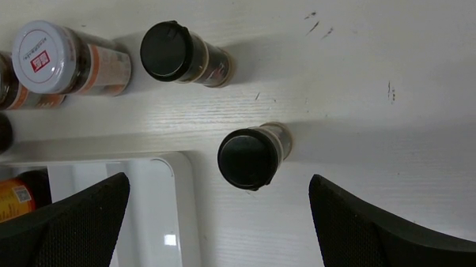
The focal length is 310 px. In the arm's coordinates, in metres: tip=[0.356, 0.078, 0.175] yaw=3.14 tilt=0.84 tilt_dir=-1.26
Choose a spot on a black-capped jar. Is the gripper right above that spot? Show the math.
Black-capped jar: at (251, 153)
Spot straight below the gripper: (249, 164)
Gap right in the picture ≈ 0.002 m
Gap up in the picture ≈ 0.007 m
Picture right, in the arm's axes = (cos(yaw), sin(yaw)) = (cos(3.14), sin(3.14)) = (-1.000, 0.002)
Picture up, in the arm's axes = (-sin(yaw), cos(yaw)) = (-0.002, -1.000)
Move = gap right * picture right + gap up * picture up = 0.002 * (-1.000, 0.002) + 0.007 * (-0.002, -1.000) = (-0.002, -0.007) m
New position = tip + move = (0.356, 0.078) + (-0.002, -0.007) = (0.354, 0.071) m
Length of the move = sqrt((-0.002)^2 + (-0.007)^2) = 0.007 m
Lined up (within 0.02 m)? 0.007 < 0.02, so yes
